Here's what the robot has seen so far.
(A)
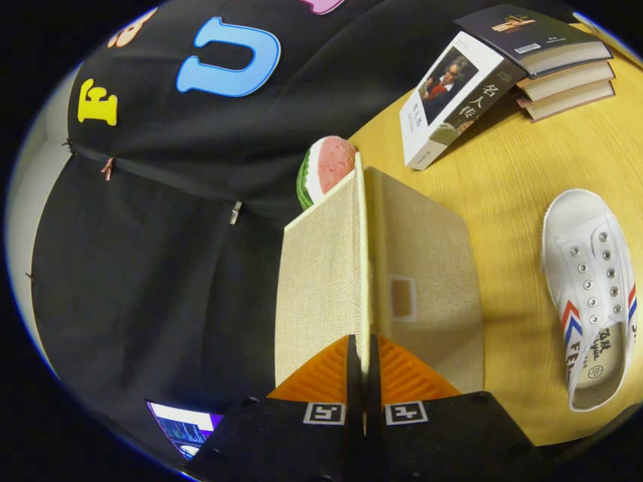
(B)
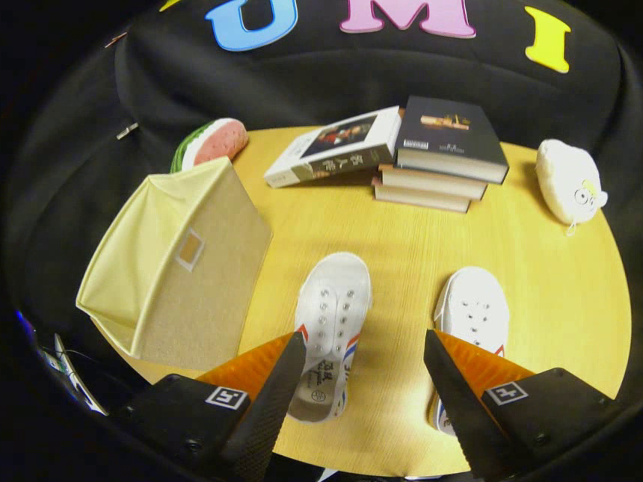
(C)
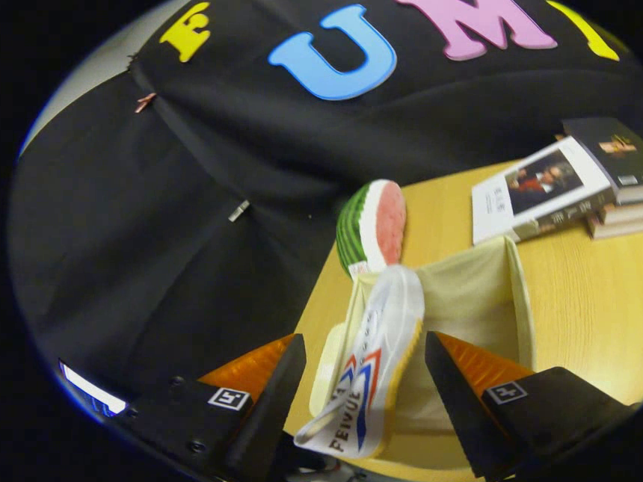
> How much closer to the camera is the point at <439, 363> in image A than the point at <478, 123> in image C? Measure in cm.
34.2 centimetres
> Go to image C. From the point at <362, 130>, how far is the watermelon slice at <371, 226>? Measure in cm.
39.4 centimetres
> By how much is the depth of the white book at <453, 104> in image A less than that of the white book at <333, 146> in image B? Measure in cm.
16.1 centimetres
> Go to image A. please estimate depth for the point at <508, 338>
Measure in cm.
19.7 centimetres
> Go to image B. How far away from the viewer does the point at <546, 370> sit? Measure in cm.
16.5 centimetres
